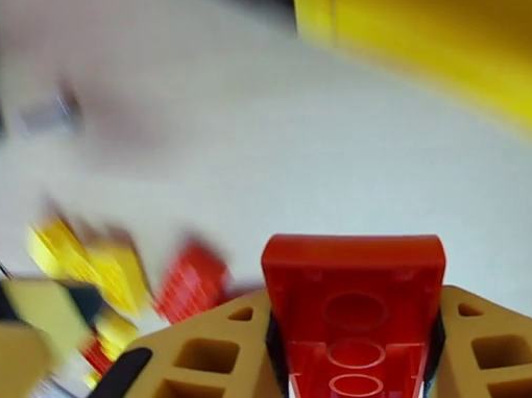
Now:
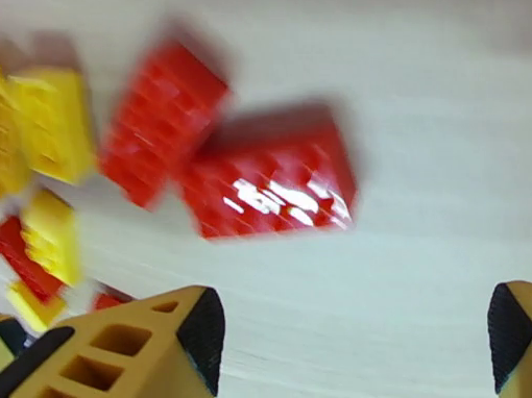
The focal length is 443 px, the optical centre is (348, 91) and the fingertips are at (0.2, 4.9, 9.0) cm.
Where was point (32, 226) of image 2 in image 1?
[106, 335]
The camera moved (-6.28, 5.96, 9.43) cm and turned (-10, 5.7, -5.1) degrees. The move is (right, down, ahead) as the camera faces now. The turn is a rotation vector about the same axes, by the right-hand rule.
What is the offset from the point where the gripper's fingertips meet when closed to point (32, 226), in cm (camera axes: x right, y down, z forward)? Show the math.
Same point in image 1: (106, 335)
Lens distortion: too large to triangulate
Depth ≈ 19.5 cm
Right of the camera ≈ -18.6 cm
Down from the camera ≈ 7.9 cm
Offset = (right, down, depth) - fingertips = (-18.6, 7.9, 19.5) - (0.2, 4.9, 9.0) = (-18.8, 3.0, 10.5) cm
Between the fingers? no
